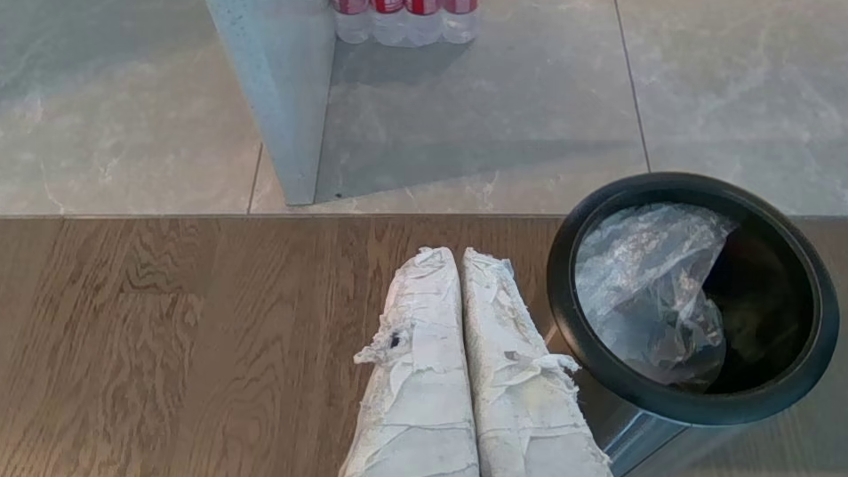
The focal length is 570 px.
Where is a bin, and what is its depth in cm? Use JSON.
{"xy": [689, 410], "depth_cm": 40.6}
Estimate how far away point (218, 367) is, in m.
0.776
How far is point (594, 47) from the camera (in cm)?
103.1
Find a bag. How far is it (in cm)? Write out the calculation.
Location: (653, 293)
Endpoints: (574, 284), (707, 298)
Size in pixels = √((707 − 574)² + (298 − 284)²) = 134 px
True size ≈ 10.5 cm
Distance = focal length × true size / size in pixels = 570 × 10.5 / 134 = 44.7 cm
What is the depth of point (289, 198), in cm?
87.0
